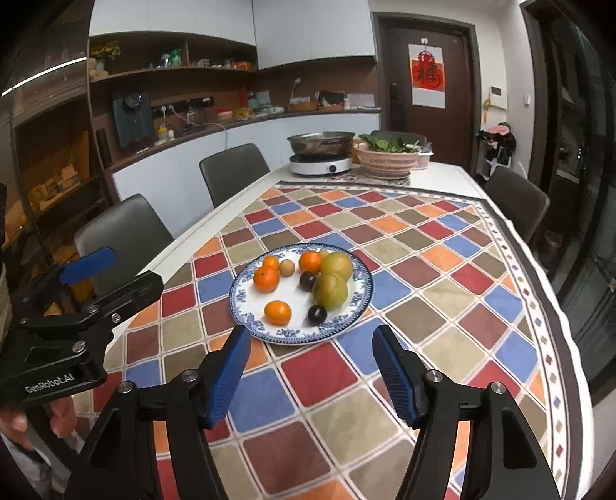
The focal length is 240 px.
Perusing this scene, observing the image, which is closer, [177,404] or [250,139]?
[177,404]

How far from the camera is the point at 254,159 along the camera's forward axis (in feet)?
3.374

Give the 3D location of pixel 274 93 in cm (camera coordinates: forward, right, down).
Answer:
(187.6, -36.9, -169.7)

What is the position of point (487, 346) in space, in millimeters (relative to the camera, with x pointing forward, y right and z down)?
(237, 232, 108)

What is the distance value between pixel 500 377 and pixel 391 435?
15.7 cm

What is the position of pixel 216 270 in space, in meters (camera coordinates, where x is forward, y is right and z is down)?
(0.427, -0.182, 0.010)

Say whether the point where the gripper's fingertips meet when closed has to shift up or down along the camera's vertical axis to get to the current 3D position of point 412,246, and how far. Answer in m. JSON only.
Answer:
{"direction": "up", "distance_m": 0.073}

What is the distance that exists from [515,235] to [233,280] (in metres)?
0.661

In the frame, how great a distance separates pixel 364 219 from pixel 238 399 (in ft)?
1.468

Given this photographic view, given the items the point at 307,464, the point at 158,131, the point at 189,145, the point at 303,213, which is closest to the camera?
the point at 307,464

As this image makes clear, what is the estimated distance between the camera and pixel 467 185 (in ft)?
2.384

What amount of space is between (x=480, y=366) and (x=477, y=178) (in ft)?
7.300

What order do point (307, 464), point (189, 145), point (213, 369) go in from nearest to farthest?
point (213, 369)
point (307, 464)
point (189, 145)

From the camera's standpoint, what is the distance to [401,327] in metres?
0.287

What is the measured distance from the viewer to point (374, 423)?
0.194m

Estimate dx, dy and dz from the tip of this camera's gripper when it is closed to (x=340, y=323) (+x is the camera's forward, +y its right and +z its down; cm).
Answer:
(16.2, 3.5, 3.7)

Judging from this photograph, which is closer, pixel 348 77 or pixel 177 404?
pixel 177 404

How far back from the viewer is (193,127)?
50.63 inches

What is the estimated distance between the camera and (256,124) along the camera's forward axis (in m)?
1.550

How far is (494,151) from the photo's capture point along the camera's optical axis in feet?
4.522

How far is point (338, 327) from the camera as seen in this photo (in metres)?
0.285

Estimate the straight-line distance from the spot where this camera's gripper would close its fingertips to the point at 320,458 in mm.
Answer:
152

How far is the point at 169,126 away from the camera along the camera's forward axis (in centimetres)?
119.2

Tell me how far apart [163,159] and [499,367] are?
1340 mm

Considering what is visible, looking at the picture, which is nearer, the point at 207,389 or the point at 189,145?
the point at 207,389

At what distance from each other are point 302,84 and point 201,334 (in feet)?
7.591

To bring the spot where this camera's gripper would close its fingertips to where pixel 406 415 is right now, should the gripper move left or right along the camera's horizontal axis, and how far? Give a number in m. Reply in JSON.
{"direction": "right", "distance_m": 0.033}
